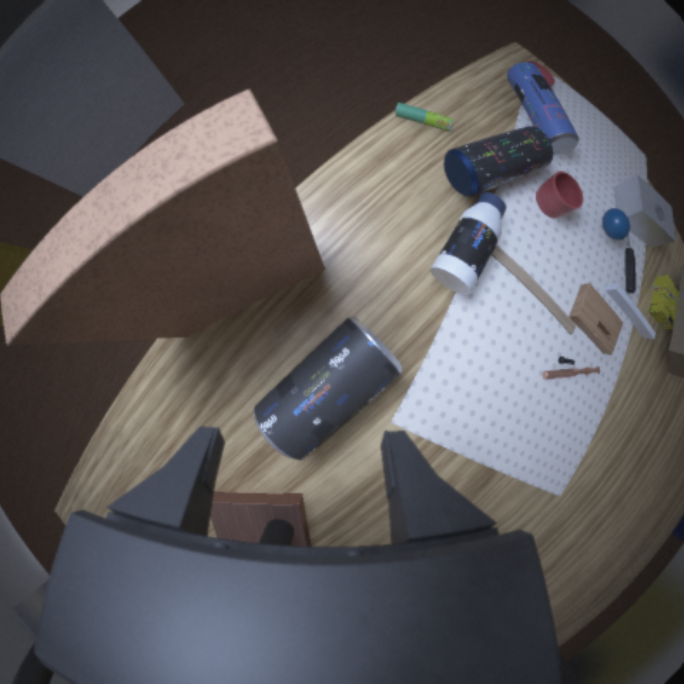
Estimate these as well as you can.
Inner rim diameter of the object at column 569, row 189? 0.041 m
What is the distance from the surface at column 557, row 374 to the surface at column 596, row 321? 0.083 m
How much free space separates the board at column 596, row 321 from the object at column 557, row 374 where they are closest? 0.019 m
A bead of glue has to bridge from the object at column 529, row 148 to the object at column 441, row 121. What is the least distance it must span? 0.037 m
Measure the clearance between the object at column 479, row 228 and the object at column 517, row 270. 0.012 m
